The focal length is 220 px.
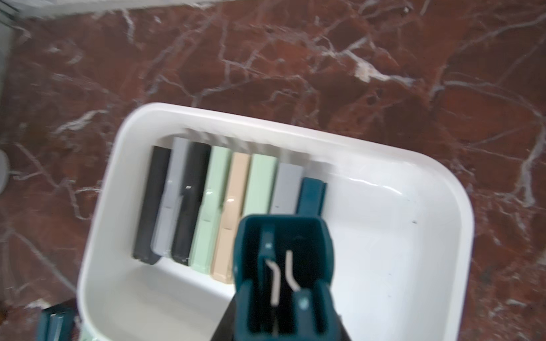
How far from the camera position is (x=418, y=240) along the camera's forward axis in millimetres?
226

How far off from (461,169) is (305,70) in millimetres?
205

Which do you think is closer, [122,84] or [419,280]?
[419,280]

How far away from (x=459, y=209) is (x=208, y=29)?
14.37 inches

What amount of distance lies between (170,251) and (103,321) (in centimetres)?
9.4

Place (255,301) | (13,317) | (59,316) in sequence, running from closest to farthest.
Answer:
(255,301)
(59,316)
(13,317)

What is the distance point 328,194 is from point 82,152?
1.308 ft

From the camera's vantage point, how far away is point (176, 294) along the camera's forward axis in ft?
0.976

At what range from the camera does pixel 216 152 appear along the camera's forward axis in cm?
26.3

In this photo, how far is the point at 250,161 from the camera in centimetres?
25.6

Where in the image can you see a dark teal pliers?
(284, 283)

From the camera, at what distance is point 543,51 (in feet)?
0.729

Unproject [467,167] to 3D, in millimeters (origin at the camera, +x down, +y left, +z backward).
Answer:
(-3, -203, -229)

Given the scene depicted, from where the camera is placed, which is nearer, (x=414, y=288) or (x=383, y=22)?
(x=414, y=288)

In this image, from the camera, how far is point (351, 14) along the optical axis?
27.9 cm

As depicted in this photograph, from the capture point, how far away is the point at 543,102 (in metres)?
0.218

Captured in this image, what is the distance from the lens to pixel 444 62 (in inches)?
9.67

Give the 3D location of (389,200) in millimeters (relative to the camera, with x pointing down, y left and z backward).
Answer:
(30, -127, -240)
